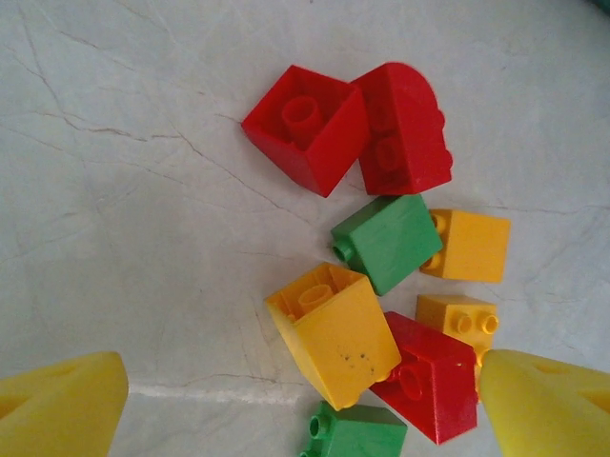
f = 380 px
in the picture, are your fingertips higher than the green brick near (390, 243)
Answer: No
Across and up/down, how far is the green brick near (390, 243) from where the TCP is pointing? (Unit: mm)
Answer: Right: 36 millimeters; up: 1 millimeter
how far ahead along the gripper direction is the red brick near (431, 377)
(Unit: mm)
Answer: 24 millimeters
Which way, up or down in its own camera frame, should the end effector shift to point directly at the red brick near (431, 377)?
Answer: Down
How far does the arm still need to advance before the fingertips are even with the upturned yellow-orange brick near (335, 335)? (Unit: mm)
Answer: 31 millimeters
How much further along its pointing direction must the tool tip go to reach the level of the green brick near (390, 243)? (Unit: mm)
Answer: 66 millimeters
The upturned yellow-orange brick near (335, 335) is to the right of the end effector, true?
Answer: Yes
